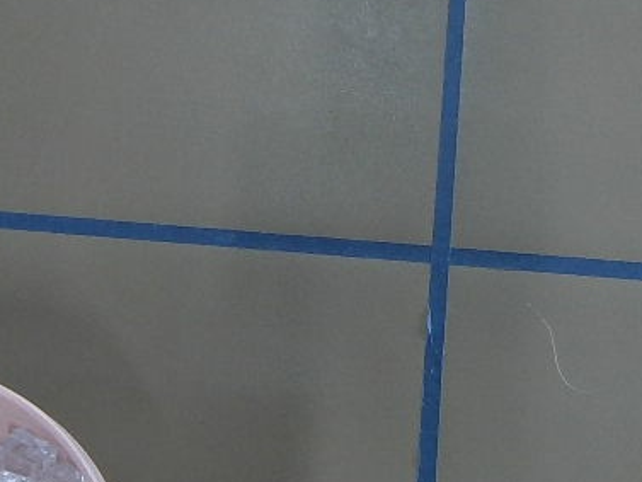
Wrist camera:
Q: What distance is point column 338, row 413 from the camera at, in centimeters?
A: 42.4
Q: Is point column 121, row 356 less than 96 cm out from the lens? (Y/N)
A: Y
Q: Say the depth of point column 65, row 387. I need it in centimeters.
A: 43.3
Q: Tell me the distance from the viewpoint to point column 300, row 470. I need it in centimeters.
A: 41.8
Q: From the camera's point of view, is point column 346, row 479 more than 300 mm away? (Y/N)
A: Y
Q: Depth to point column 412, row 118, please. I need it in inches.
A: 18.2
